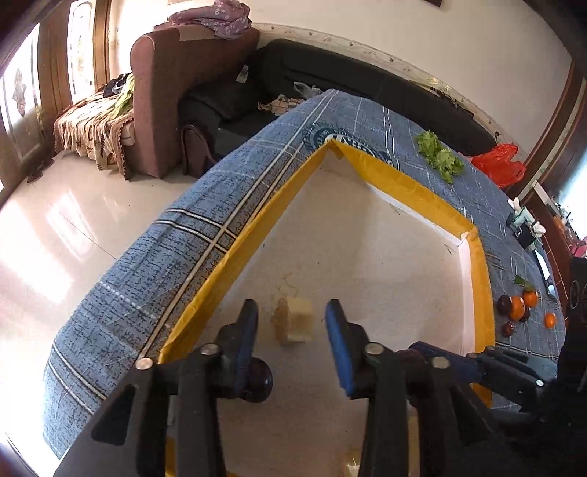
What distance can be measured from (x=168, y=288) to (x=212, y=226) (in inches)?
2.43

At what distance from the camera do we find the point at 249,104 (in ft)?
3.600

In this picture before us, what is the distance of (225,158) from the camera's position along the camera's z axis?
24.6cm

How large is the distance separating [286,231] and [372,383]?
145 mm

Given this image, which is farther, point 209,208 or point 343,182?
point 343,182

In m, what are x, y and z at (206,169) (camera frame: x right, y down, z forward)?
(-0.499, -0.453, 1.198)

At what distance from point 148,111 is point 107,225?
666 mm

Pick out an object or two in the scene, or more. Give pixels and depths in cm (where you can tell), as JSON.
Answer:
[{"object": "black sofa", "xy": [331, 80], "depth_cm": 111.8}, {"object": "pale yellow fruit chunk", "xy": [295, 319], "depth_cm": 13.0}, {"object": "dark plum", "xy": [259, 379], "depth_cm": 10.6}, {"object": "brown armchair", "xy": [166, 98], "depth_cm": 82.4}, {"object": "red bag", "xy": [499, 167]}]

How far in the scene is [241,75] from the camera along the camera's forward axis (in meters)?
1.111

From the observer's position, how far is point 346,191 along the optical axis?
247 mm

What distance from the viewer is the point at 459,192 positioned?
36.5 centimetres

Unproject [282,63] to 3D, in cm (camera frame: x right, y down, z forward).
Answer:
(-6.4, -119.0, 110.5)

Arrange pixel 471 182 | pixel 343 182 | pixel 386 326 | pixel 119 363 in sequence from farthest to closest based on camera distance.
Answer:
pixel 471 182
pixel 343 182
pixel 386 326
pixel 119 363

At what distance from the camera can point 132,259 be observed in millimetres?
139

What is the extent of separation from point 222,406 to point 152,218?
1.233 metres

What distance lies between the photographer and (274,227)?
7.40 inches

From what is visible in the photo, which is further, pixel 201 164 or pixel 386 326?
pixel 201 164

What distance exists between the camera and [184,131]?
1.058 m
